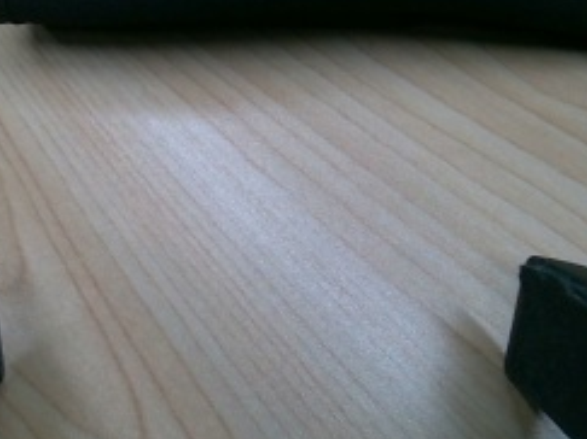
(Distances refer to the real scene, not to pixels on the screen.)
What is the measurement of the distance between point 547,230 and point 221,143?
0.236 ft

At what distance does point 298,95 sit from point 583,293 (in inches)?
2.93

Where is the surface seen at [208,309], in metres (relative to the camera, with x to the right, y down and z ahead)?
(-0.016, 0.017, 0.100)

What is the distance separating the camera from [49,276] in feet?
0.32

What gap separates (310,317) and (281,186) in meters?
0.03

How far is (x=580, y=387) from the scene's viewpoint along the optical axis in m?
0.08

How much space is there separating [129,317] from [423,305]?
5.7 cm

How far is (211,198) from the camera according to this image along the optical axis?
0.366 feet

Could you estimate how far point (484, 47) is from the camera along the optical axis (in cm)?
14.6

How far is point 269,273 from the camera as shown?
10.5 centimetres

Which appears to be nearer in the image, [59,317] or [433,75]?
[59,317]

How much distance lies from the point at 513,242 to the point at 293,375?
5.5 cm

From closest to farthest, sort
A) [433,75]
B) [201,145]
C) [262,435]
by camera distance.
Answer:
[262,435]
[201,145]
[433,75]

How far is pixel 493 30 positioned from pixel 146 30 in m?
0.09

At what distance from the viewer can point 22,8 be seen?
0.11 metres

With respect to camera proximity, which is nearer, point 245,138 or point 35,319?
point 35,319

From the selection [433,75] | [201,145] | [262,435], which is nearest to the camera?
[262,435]

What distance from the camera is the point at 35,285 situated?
3.77 inches

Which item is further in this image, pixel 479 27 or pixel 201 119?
pixel 479 27

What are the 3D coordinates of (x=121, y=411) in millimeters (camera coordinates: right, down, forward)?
(-30, 34, 88)

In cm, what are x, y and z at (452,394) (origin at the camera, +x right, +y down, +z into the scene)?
(2.8, 3.2, 10.0)

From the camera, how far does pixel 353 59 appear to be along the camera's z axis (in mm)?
137

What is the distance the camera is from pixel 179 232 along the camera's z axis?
0.350 ft
